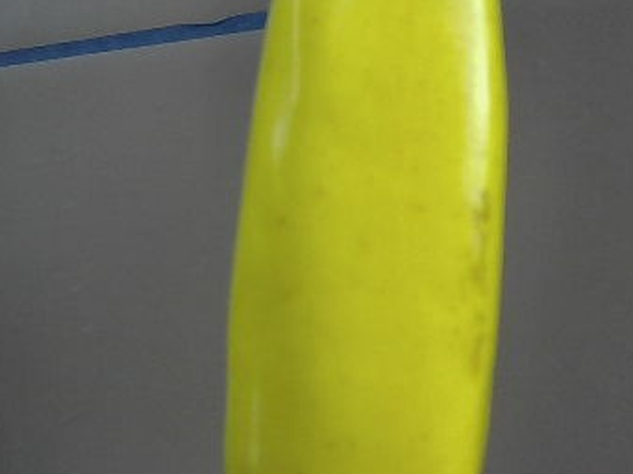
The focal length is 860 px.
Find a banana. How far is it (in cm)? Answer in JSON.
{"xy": [369, 247], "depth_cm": 11.7}
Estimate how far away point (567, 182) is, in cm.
37.1
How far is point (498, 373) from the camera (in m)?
0.376
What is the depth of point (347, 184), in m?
0.119
